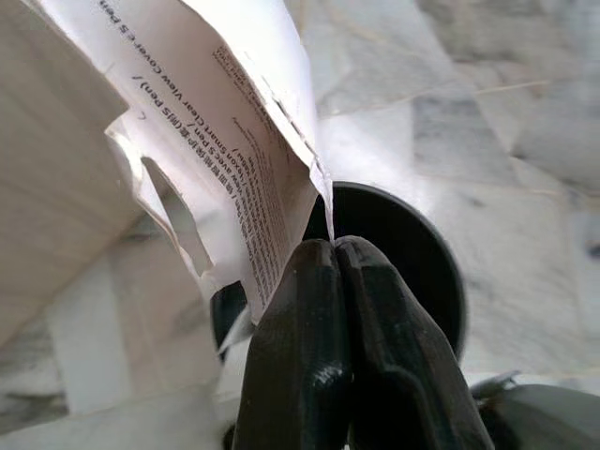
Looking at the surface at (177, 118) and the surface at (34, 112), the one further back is the surface at (34, 112).
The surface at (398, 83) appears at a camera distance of 0.875 meters.
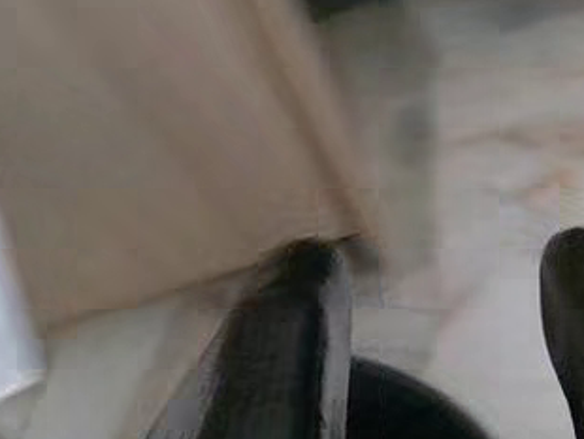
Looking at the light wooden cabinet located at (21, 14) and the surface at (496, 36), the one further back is the surface at (496, 36).
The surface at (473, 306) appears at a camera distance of 0.805 meters.
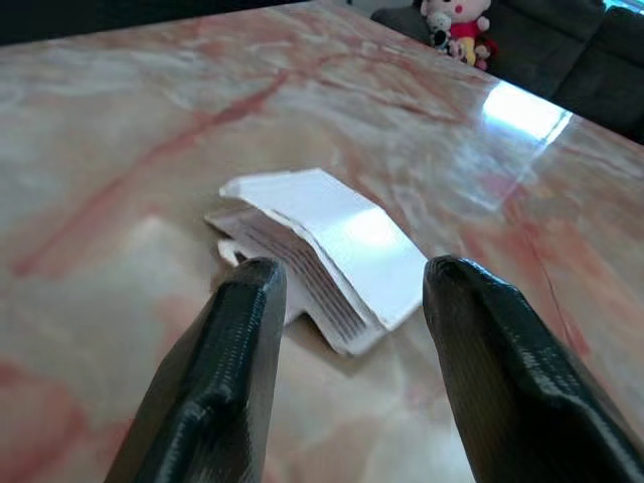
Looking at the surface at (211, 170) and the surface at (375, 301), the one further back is the surface at (211, 170).
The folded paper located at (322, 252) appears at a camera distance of 0.187 meters.
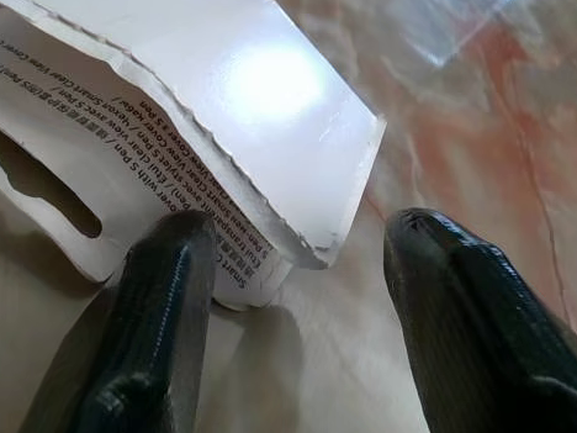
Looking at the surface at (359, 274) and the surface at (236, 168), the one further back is the surface at (359, 274).
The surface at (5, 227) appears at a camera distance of 0.095 meters.
